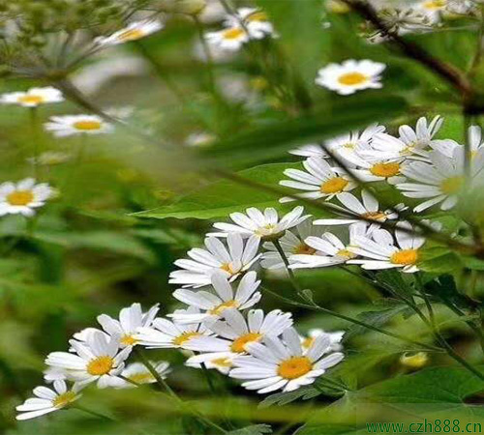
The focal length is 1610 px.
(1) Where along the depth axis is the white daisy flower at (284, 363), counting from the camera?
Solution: It's roughly 0.53 m from the lens.
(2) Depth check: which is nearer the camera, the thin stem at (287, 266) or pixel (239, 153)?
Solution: Pixel (239, 153), I think.
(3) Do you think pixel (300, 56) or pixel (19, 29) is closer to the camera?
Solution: Pretty sure it's pixel (300, 56).
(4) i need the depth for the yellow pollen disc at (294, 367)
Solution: About 0.53 m.
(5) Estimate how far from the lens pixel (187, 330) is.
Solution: The depth is 0.58 m.
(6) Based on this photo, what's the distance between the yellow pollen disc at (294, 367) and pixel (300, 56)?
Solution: roughly 0.15 m
